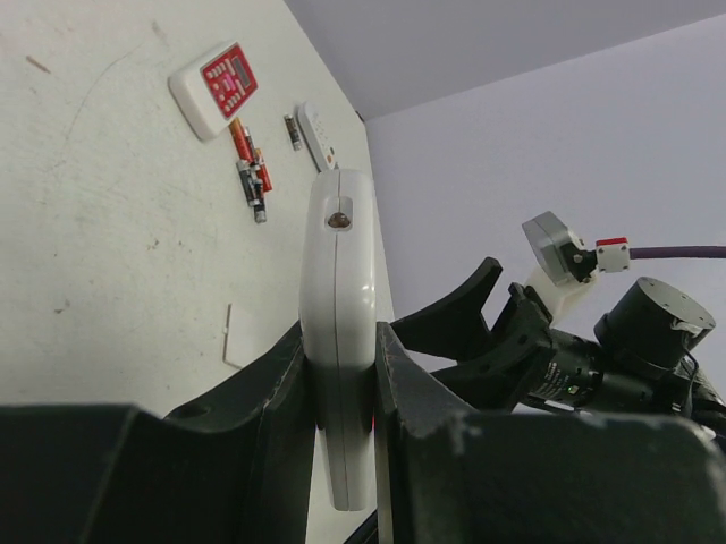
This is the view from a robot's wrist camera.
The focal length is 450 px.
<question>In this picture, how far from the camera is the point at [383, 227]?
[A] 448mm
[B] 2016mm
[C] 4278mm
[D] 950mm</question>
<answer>D</answer>
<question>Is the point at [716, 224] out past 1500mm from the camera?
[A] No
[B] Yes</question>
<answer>A</answer>
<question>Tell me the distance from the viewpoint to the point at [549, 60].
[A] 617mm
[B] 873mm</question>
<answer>B</answer>
